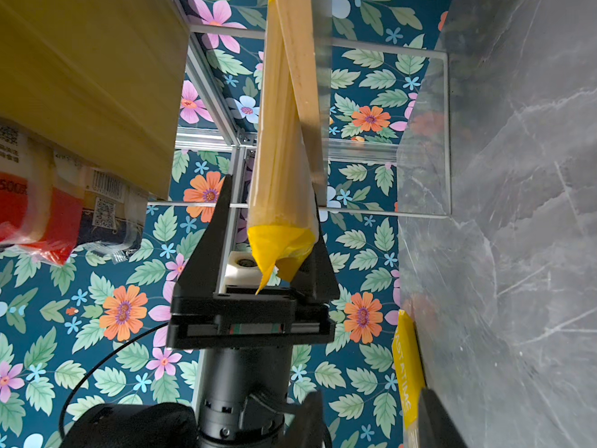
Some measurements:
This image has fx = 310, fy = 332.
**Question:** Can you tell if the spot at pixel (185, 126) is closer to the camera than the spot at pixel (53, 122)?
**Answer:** no

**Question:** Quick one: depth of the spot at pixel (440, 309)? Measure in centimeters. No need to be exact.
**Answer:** That's 35 centimeters.

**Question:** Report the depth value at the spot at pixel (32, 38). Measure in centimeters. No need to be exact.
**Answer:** Somewhere near 23 centimeters.

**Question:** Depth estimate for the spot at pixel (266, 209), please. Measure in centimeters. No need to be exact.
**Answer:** Looks like 16 centimeters.

